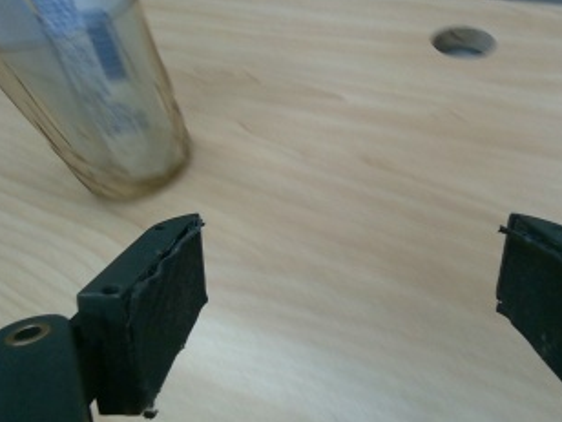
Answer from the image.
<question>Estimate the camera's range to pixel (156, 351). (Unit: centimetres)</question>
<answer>7.5cm.</answer>
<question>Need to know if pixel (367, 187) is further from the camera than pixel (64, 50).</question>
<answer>Yes.</answer>
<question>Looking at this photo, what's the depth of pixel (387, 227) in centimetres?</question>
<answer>20.6cm.</answer>
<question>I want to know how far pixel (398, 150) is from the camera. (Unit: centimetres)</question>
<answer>24.0cm.</answer>
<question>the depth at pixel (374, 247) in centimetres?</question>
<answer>19.9cm.</answer>
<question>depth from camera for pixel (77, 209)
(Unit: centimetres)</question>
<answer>25.1cm.</answer>
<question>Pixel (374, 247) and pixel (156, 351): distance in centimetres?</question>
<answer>14.4cm.</answer>
